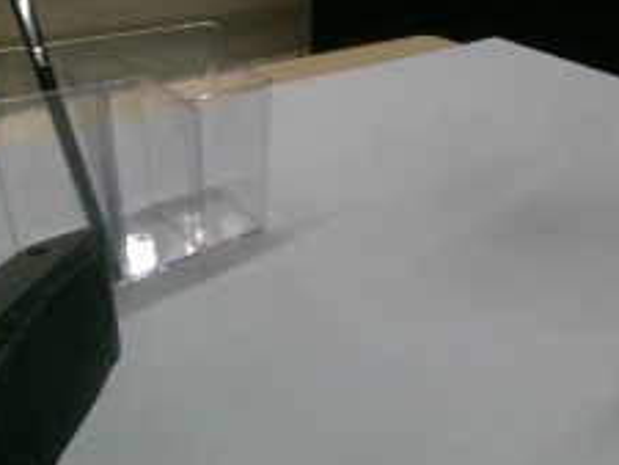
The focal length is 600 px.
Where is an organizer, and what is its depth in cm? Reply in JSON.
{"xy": [166, 108], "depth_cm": 25.6}
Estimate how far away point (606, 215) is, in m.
0.373
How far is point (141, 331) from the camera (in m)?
0.260
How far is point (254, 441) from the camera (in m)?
0.216
